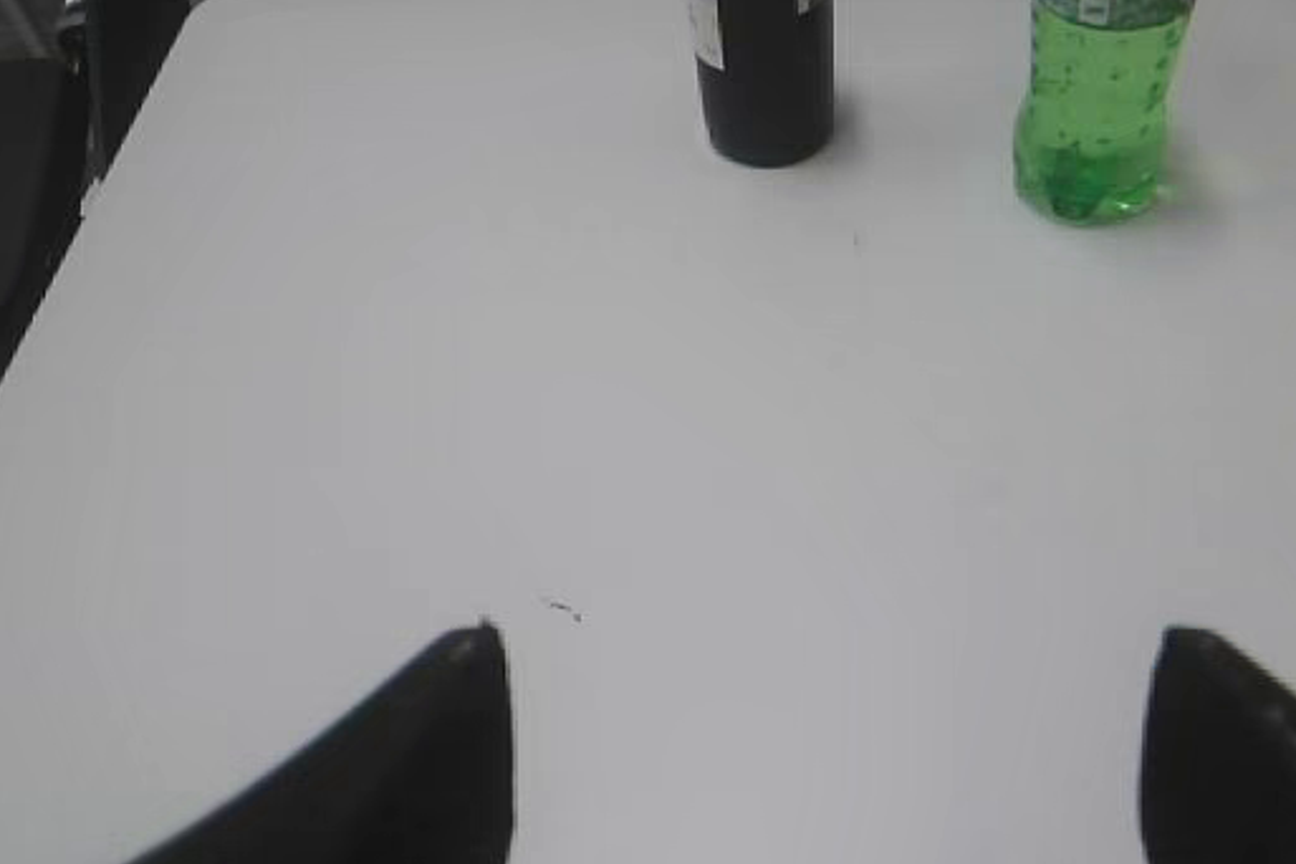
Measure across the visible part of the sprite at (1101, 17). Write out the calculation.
True size: about 5.4 cm
Opposite edges: (1031, 11), (1187, 26)
Size in the image = sqrt((1187 - 1031)^2 + (26 - 11)^2) = 157 px
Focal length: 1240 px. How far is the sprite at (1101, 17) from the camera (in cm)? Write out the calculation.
Depth = focal length * true size / size in the image = 1240 * 5.4 / 157 = 42.6 cm
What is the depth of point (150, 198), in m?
0.513
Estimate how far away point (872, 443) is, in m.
0.414
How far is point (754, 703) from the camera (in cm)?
34.9
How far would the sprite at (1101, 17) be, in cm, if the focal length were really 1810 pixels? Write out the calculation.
Depth = focal length * true size / size in the image = 1810 * 5.4 / 157 = 62.3 cm
